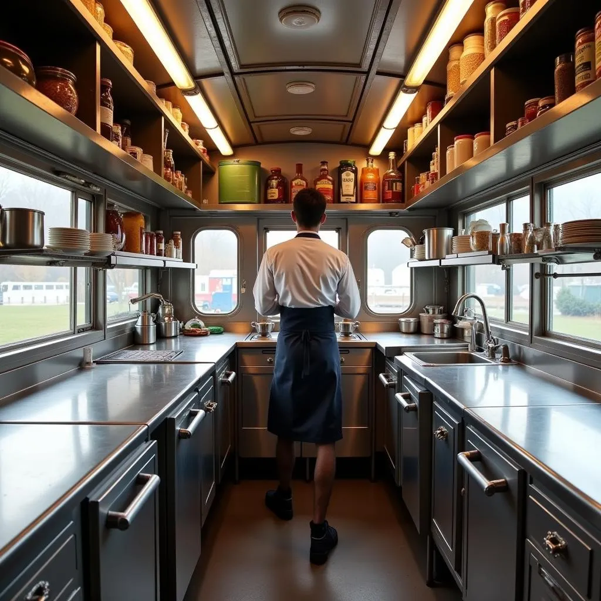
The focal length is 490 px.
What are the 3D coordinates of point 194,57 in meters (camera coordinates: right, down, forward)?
(-0.55, -1.26, 2.54)

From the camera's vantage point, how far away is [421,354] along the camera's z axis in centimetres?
320

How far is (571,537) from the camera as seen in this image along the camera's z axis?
1122mm

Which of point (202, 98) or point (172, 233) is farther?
point (172, 233)

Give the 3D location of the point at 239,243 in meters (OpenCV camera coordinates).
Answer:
(-0.52, -0.49, 4.17)

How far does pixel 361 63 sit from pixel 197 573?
2.73 meters

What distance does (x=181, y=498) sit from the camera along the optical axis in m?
1.91

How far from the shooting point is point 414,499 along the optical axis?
8.21ft

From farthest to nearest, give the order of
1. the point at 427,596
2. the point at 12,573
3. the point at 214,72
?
1. the point at 214,72
2. the point at 427,596
3. the point at 12,573

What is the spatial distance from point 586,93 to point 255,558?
2439 mm

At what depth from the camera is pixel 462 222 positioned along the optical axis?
151 inches

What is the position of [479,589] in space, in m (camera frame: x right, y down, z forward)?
(0.61, 0.99, 1.68)

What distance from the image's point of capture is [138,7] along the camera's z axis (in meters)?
1.97

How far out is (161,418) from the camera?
1.72 m

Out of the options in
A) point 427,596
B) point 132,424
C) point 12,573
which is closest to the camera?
point 12,573

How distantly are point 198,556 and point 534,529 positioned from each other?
1521 mm

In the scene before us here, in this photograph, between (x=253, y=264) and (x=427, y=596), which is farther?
(x=253, y=264)

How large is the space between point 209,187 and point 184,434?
2.76 meters

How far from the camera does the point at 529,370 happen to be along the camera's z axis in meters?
2.51

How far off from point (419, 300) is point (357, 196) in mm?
1021

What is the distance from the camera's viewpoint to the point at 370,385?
138 inches

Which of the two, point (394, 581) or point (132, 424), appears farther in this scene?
point (394, 581)

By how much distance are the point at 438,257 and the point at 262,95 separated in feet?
5.19
